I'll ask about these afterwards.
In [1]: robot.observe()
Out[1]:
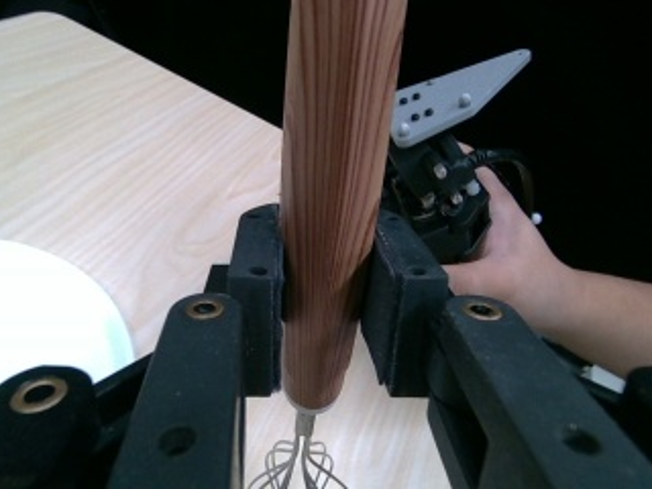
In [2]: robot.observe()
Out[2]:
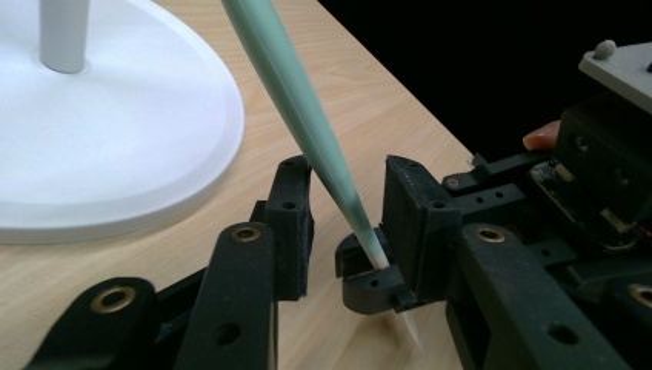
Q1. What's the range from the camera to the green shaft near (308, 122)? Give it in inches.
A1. Roughly 3.3 inches from the viewpoint.

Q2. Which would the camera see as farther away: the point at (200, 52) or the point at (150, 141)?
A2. The farther one is the point at (200, 52).

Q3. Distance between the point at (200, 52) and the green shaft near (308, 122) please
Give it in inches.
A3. It comes to 8.2 inches.

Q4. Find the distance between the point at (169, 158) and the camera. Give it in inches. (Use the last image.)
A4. I'd estimate 7.2 inches.

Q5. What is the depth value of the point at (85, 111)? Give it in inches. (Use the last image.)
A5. The point at (85, 111) sits about 6.8 inches away.

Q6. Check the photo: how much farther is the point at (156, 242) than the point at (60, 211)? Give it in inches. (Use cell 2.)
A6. My estimate is 1.0 inches.

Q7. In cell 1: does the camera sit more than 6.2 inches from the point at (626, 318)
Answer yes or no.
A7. yes

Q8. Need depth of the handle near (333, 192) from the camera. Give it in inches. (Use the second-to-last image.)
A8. I'd say 3.4 inches.

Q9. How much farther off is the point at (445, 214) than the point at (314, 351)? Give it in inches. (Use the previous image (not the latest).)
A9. The gap is 5.4 inches.

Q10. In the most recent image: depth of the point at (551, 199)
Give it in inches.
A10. The point at (551, 199) sits about 5.8 inches away.

